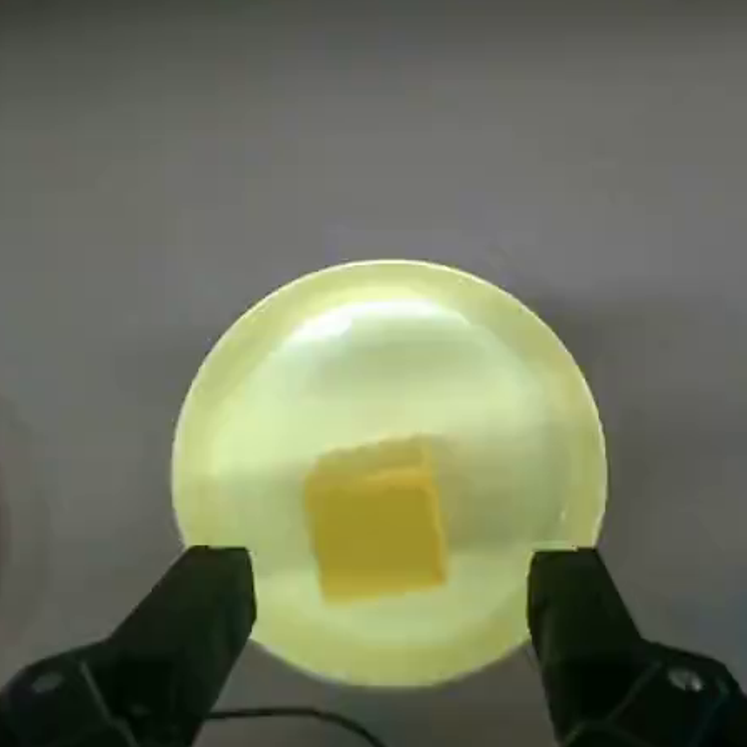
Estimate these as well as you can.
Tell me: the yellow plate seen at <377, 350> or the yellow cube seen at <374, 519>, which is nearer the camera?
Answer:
The yellow cube.
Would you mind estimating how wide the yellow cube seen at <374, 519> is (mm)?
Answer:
48 mm.
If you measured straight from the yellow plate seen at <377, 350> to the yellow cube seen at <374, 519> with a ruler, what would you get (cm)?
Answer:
8 cm.
